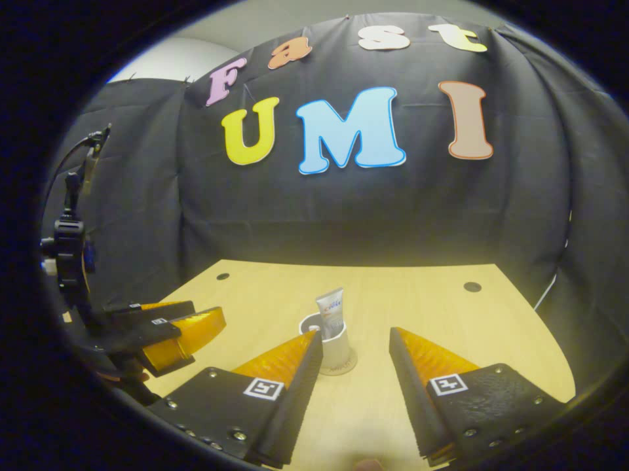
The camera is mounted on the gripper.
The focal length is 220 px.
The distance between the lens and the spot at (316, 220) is 727 millimeters.
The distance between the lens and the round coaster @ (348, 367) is 286 millimeters.
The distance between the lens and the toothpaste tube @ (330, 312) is 273 millimeters.
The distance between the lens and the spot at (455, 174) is 486 millimeters.
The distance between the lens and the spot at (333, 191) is 667 millimeters.
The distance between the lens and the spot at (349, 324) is 400 millimeters.
